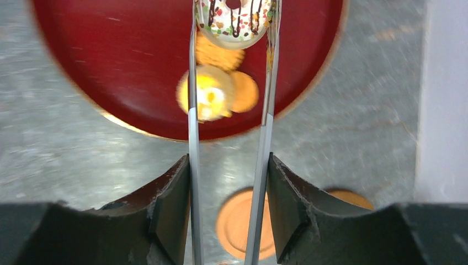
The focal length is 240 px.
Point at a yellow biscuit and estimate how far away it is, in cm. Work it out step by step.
Position in the image: (246, 100)
Opposite edges: (244, 73), (244, 111)
Size in pixels = 111 - 73 = 38 px
Physical size ~ 4.0 cm
Depth = focal length * physical size / size in pixels = 240 * 4.0 / 38 = 25.3 cm
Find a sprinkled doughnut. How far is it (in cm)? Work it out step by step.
Position in the image: (233, 27)
Opposite edges: (198, 24), (269, 24)
Size in pixels = 269 - 198 = 71 px
Physical size ~ 5.4 cm
Depth = focal length * physical size / size in pixels = 240 * 5.4 / 71 = 18.3 cm
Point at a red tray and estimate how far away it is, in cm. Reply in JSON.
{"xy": [117, 40], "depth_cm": 24.1}
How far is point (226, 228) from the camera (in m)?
0.280
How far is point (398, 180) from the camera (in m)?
0.300
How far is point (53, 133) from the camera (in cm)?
25.2
